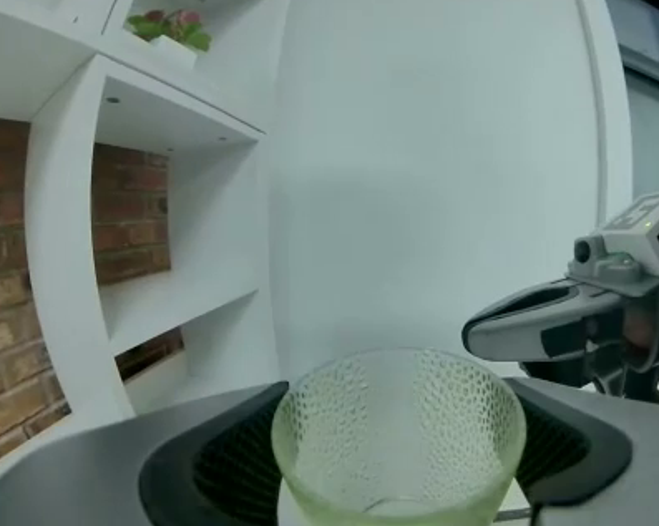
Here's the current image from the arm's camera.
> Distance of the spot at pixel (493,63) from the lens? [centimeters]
40.3 centimeters
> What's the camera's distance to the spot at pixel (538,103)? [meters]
0.385 meters
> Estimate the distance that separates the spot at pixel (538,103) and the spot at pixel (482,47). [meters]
0.192 meters
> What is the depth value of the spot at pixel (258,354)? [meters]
0.463 meters
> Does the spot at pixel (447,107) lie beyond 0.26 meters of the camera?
Yes
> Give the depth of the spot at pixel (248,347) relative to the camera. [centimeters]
46.8 centimeters
